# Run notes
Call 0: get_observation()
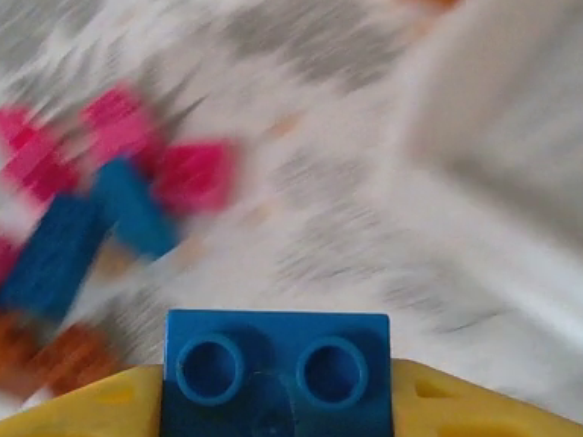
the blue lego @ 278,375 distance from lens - 8.3 cm
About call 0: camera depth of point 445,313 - 26.0 cm
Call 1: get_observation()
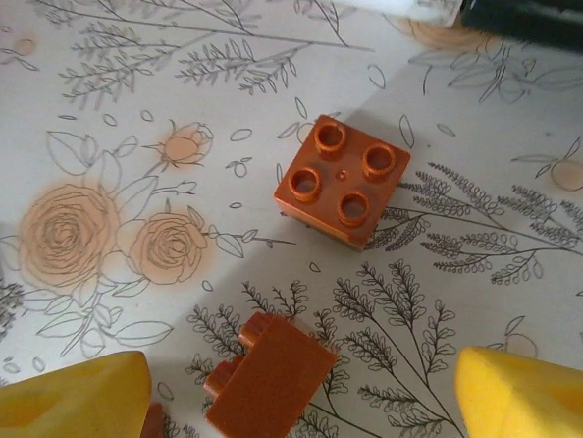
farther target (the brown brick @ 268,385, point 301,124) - Point 301,124
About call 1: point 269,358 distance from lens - 9.5 cm
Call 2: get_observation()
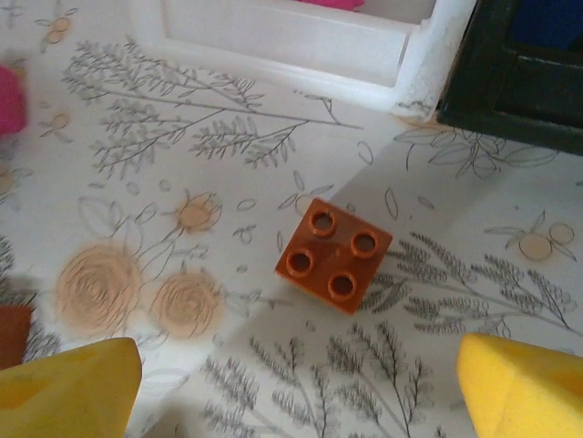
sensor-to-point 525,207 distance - 13.8 cm
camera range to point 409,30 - 11.1 cm
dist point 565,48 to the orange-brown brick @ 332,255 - 11.6 cm
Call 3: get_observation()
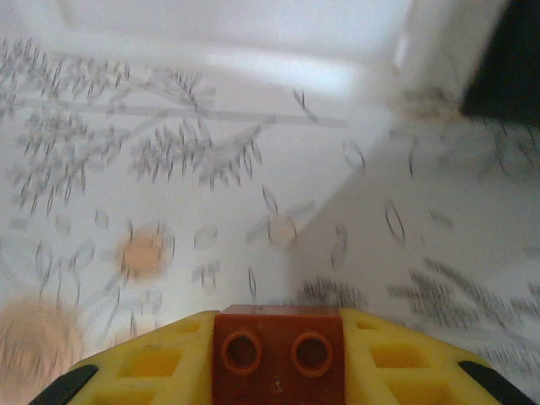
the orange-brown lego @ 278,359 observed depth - 7.7 cm
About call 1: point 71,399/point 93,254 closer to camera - Point 71,399
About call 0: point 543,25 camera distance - 28.4 cm
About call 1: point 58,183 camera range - 15.0 cm
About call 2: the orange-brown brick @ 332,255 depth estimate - 12.5 cm
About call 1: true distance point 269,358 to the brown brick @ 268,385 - 0.6 cm
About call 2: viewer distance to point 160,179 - 16.2 cm
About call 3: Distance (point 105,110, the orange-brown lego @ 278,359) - 10.8 cm
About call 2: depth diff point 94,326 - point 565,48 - 2.0 cm
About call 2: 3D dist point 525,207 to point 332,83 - 8.9 cm
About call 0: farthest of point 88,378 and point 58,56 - Point 58,56
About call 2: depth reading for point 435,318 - 13.3 cm
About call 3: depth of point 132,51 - 8.9 cm
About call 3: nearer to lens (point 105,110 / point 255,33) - Point 255,33
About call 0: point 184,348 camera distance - 8.2 cm
